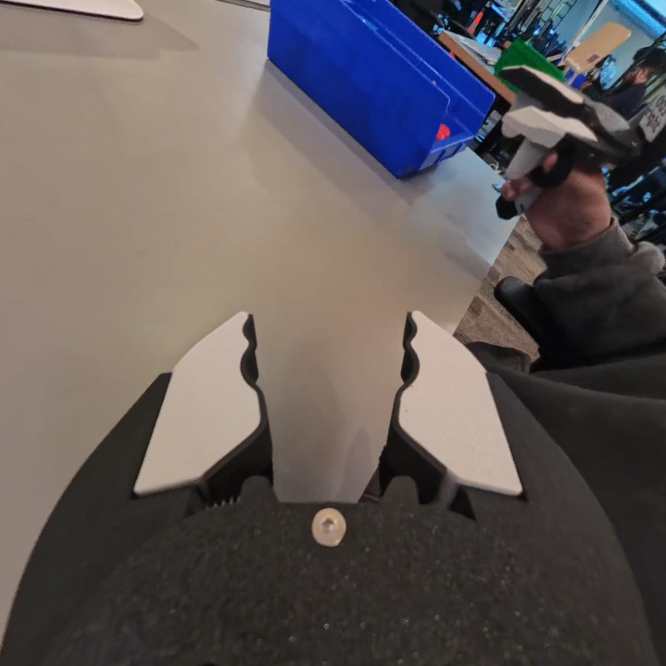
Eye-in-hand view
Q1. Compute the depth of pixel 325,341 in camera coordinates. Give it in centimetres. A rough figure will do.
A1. ~21cm

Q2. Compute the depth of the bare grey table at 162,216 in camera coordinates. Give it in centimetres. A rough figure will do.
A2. ~20cm

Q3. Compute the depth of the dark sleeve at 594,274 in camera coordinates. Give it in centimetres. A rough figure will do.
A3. ~32cm

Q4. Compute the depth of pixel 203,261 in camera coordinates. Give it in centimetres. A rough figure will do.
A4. ~20cm

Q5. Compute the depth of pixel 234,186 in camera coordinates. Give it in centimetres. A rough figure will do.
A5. ~25cm

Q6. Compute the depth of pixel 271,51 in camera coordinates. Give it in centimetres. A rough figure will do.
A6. ~39cm

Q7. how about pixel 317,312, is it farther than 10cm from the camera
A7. yes

